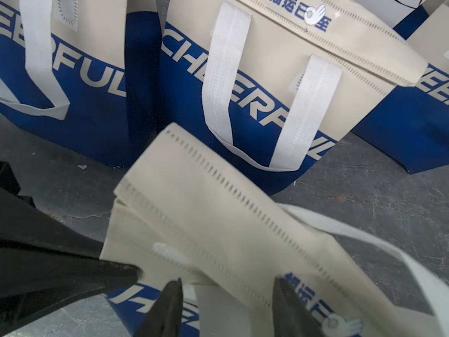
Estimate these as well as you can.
Operator: How far is it from the fingertips to the white strap handle @ (321,79), in cm? Just the number.
Robot: 15.0
Operator: Fingertips: closer than 30 centimeters to the takeout bag @ (42,16)?
Robot: yes
